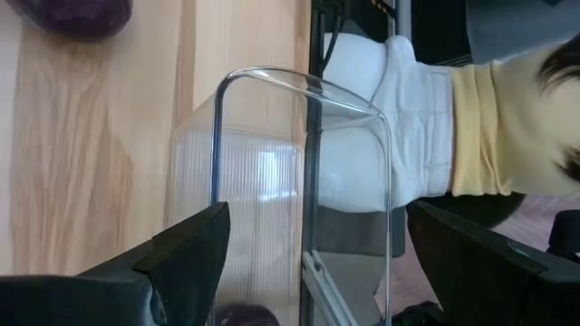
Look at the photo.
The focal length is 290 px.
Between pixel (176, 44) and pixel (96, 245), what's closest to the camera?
Pixel (96, 245)

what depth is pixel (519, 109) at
522 mm

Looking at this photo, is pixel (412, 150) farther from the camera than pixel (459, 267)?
Yes

